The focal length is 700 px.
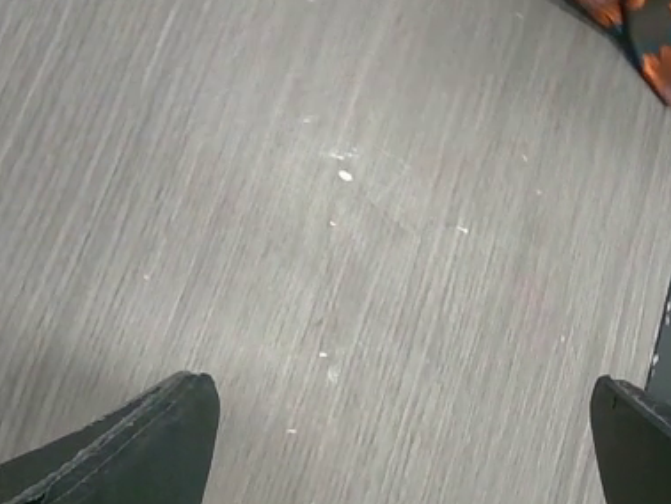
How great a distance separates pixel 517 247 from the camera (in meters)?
0.339

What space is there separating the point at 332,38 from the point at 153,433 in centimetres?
25.0

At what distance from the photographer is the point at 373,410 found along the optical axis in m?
0.303

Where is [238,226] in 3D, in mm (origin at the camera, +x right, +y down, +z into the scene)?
(-40, -10, 300)

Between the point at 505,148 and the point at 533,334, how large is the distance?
0.309ft

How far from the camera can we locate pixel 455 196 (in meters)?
0.333

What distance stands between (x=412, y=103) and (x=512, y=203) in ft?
0.226

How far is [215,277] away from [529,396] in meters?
0.158

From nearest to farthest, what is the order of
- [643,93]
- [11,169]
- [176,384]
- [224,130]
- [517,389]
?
[176,384] < [11,169] < [224,130] < [517,389] < [643,93]

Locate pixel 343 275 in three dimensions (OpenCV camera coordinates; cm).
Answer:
(0.4, 1.1, 31.0)

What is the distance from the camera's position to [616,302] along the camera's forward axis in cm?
35.2

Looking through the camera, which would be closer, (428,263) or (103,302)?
(103,302)

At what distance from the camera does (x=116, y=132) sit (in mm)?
292

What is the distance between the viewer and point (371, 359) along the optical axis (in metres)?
0.307

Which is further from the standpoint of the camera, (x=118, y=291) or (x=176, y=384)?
(x=118, y=291)

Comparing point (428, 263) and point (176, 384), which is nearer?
point (176, 384)

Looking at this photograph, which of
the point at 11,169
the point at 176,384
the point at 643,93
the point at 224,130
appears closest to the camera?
the point at 176,384

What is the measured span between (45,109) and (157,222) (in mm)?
59

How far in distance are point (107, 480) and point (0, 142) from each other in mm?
217

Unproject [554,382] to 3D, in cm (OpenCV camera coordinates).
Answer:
(10.9, 6.5, 33.3)

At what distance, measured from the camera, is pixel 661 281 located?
0.363 metres

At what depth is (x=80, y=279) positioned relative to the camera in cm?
27.8

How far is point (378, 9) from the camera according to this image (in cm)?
33.8
